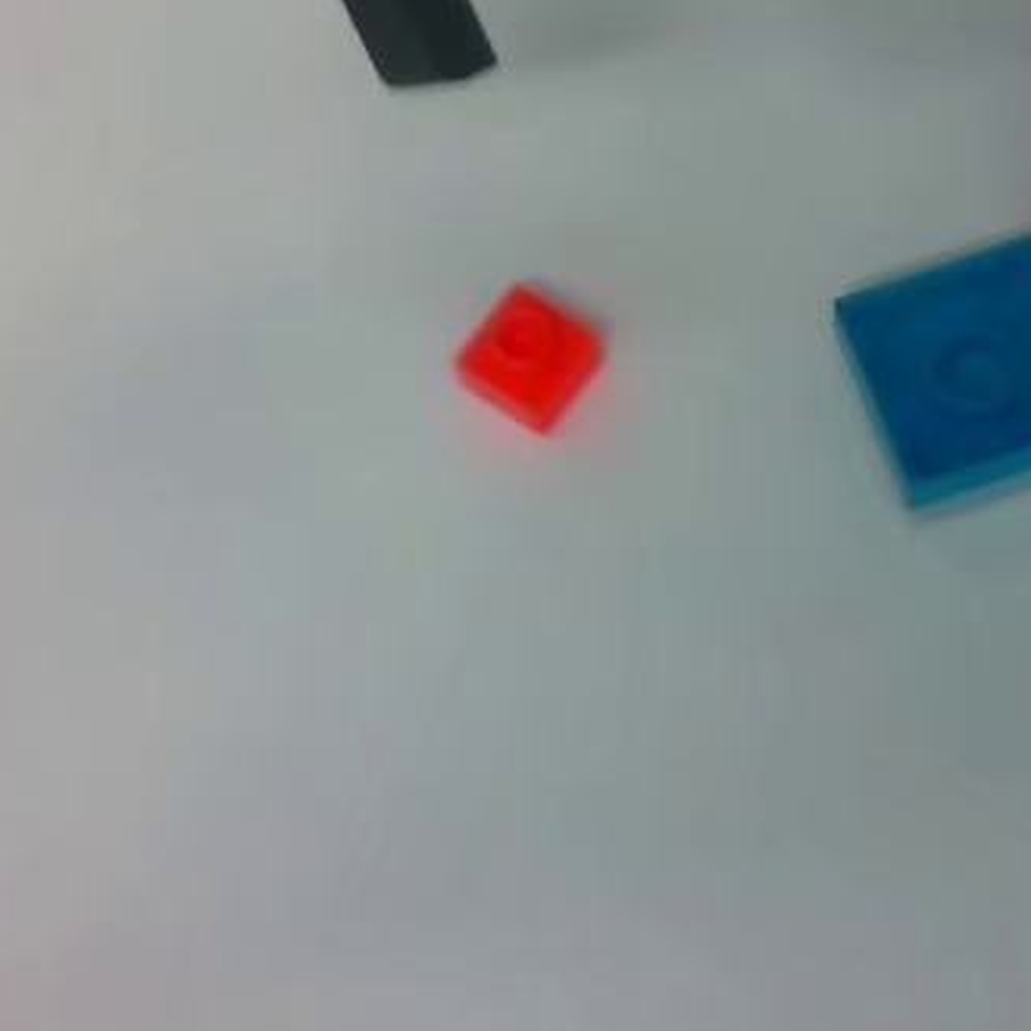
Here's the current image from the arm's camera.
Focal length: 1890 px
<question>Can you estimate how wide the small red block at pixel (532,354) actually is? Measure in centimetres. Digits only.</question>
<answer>1.8</answer>
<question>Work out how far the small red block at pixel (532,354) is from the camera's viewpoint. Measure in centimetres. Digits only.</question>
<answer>27.6</answer>
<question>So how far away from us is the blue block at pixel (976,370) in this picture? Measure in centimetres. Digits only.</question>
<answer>27.1</answer>
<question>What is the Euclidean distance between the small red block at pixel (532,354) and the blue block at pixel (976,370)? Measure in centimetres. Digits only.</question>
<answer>6.4</answer>
